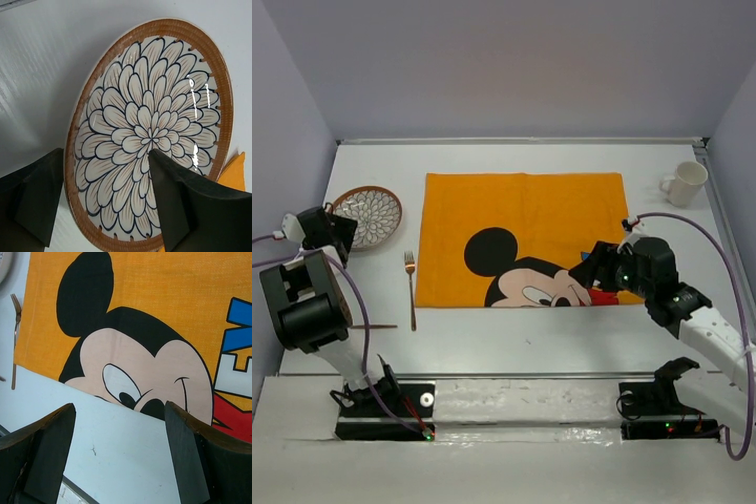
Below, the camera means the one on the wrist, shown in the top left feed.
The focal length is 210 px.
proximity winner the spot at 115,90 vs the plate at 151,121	spot at 115,90
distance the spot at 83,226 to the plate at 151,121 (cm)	11.2
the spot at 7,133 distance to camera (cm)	13.0
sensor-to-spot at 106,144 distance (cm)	17.5
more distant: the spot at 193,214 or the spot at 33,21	spot at 33,21
